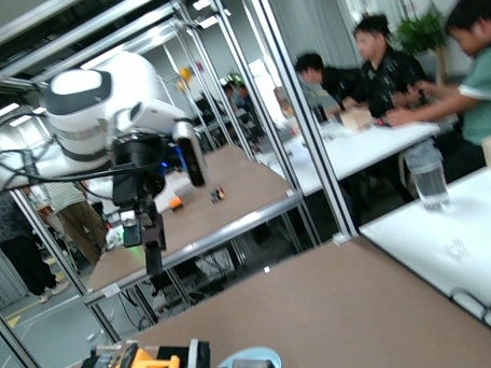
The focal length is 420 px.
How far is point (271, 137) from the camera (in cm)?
198.2
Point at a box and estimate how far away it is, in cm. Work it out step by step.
Location: (356, 119)
Edges: (340, 118), (373, 118)
Size in the image = 373 - 340 = 33 px
Physical size ≈ 21.3 cm
Depth = focal length · physical size / size in the image = 420 · 21.3 / 33 = 271.1 cm
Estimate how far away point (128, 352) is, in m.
0.146
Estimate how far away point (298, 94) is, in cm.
122.5
